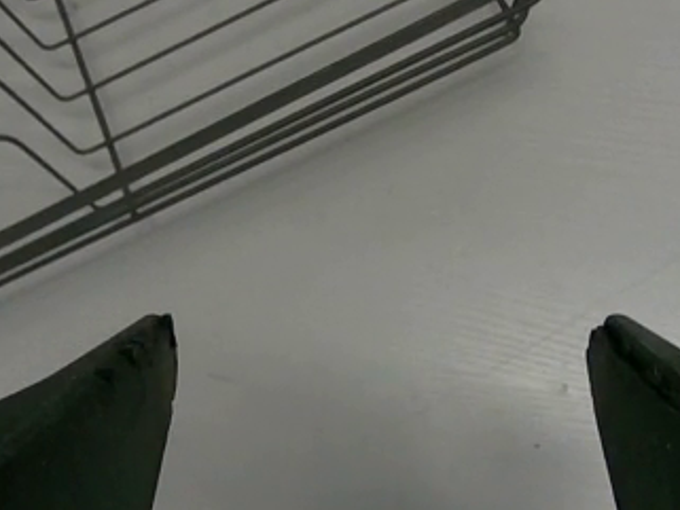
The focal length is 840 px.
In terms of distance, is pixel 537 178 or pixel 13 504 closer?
pixel 13 504

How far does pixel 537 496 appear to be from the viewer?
340 millimetres

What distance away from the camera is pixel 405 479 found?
352mm

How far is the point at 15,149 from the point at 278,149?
134 millimetres

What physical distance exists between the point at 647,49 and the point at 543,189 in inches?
3.18

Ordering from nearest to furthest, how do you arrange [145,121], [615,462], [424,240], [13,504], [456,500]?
[13,504] → [615,462] → [456,500] → [424,240] → [145,121]

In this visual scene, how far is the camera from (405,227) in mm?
372

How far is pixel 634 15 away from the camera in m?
0.368

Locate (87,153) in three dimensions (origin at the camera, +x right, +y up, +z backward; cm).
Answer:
(-12.1, 4.9, -40.6)

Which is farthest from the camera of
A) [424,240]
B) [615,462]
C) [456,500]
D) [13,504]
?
[424,240]

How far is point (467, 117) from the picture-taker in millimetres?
375

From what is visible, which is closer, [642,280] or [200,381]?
[642,280]

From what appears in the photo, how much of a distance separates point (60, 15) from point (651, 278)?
12.33 inches

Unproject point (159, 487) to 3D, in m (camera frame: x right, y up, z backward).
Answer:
(-0.077, -0.100, -0.372)

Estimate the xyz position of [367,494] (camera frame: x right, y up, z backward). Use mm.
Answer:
(12, -99, -354)

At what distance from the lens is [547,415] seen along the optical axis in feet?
1.131

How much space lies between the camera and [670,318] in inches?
13.46

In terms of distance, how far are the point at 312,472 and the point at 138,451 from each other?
0.240m

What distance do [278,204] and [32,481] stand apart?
29.7 centimetres

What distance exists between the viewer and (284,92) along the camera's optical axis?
375 millimetres

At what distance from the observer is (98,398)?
0.112m

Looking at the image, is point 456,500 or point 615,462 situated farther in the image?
point 456,500

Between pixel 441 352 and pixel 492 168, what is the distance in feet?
0.278
